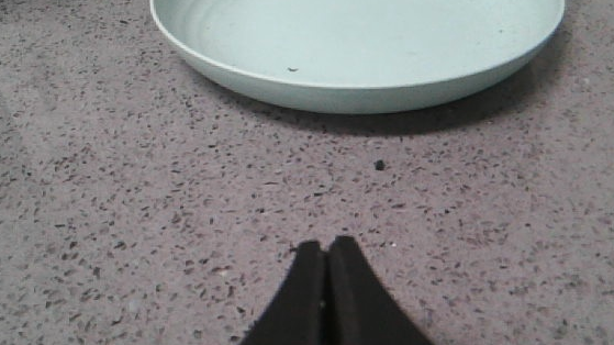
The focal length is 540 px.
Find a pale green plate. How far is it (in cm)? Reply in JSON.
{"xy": [356, 15], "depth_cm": 29.4}
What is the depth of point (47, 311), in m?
0.155
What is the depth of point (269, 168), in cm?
20.2
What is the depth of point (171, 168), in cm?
20.3
